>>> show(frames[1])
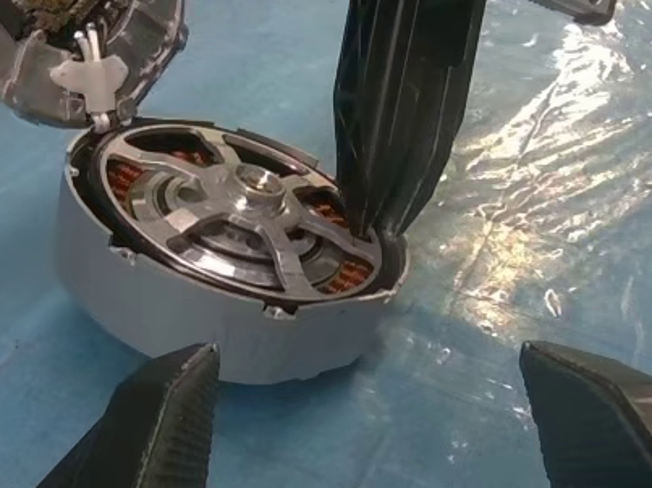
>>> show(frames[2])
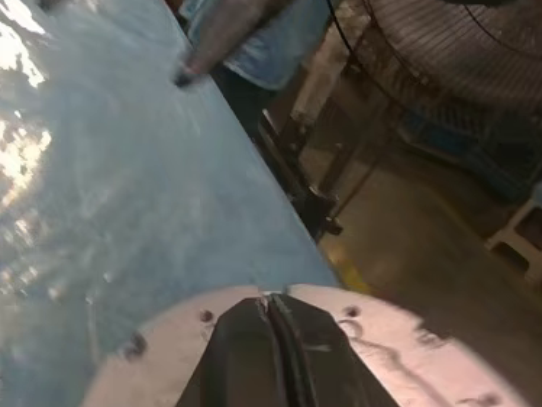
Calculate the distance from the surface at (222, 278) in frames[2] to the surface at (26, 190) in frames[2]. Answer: About 9.0 cm apart.
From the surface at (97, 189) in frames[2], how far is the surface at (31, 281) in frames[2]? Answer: Around 7.2 cm.
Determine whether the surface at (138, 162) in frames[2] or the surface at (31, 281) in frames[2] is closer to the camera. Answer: Going with the surface at (31, 281) in frames[2].
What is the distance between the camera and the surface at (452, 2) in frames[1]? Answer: Close to 17.0 cm.
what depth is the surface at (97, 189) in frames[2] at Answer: Approximately 25.1 cm.
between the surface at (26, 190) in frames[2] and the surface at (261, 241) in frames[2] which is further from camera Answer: Farther: the surface at (261, 241) in frames[2]
